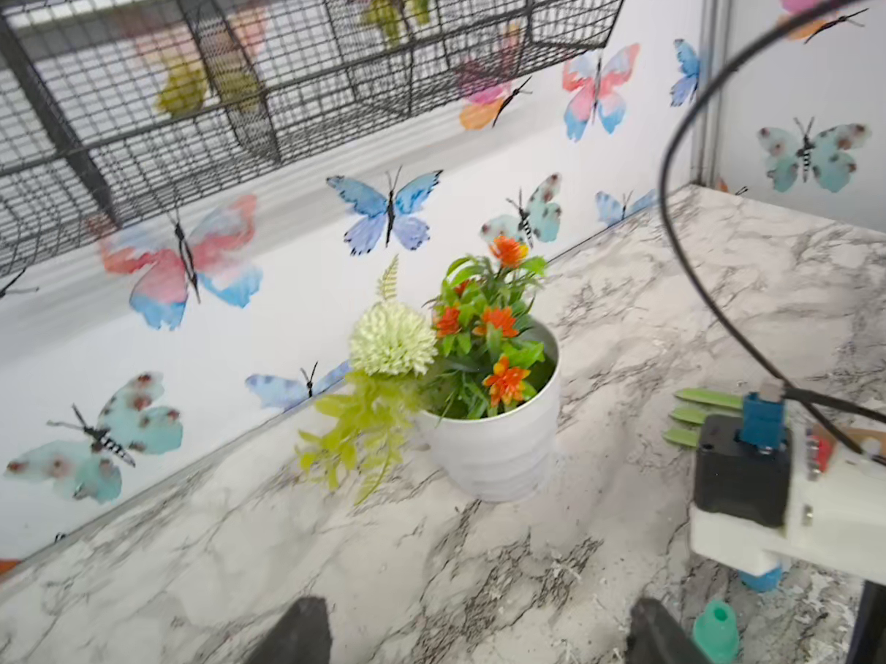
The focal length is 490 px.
In this image, the flower pot @ x=493, y=452 sits on the gripper's right.
Relative to the camera, the flower pot @ x=493, y=452 sits at a depth of 14.4 inches.
